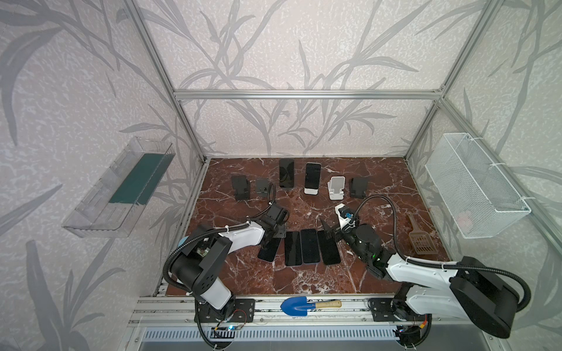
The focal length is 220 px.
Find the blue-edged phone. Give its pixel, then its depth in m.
(309, 236), 0.926 m
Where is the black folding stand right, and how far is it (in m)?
(358, 185), 1.037 m
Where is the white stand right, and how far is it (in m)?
(336, 186), 1.037 m
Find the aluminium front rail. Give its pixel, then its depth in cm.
(354, 310), 77.1 cm
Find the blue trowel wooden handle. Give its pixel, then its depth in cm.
(298, 306), 77.0 cm
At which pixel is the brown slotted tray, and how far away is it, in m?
(422, 242), 0.920 m
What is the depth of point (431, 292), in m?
0.58
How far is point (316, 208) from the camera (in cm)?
103.4
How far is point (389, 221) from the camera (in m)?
0.99
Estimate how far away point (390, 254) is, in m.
0.64
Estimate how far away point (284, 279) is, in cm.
82.8
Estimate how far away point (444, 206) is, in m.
0.81
